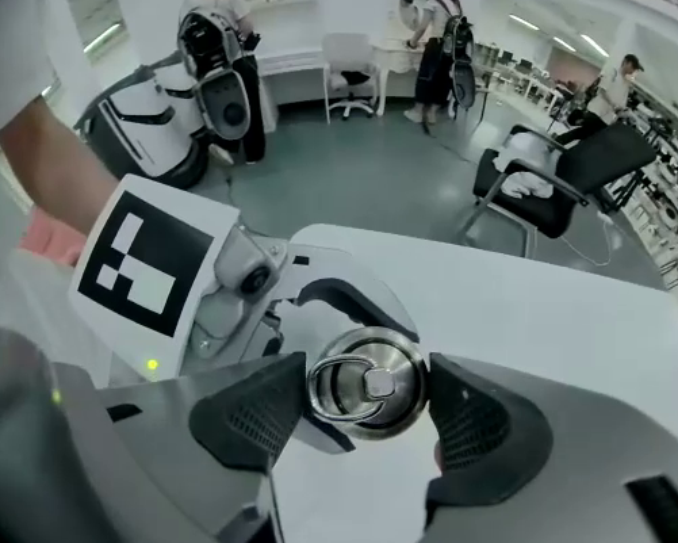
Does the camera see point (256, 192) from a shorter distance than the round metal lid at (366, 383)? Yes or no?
no
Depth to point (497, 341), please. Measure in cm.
I'd estimate 21.3 centimetres.
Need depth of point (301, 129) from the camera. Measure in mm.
2068 millimetres.
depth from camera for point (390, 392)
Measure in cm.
Close to 9.0 centimetres.
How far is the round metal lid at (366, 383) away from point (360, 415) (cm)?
roughly 1.6 centimetres
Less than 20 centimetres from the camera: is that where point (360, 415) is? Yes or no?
yes
